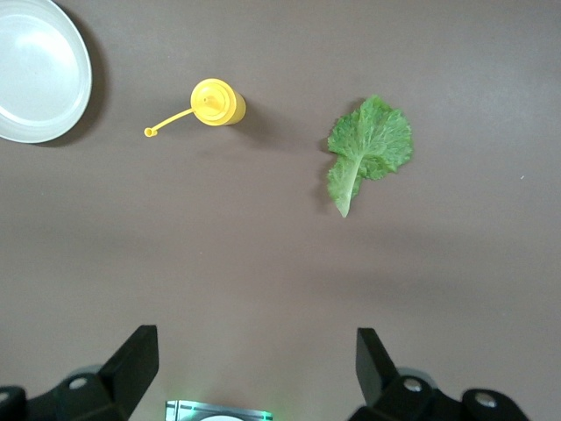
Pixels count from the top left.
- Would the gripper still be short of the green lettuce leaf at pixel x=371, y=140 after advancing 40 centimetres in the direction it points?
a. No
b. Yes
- a
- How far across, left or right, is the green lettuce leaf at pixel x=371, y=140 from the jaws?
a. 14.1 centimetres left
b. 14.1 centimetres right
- b
